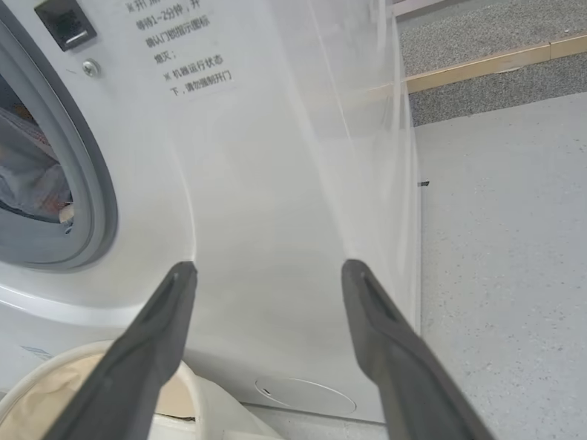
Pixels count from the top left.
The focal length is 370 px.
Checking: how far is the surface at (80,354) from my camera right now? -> 411 mm
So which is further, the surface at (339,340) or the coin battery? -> not visible
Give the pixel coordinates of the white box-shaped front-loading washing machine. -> (257,176)
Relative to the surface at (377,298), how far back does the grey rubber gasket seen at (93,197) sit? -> 161 mm
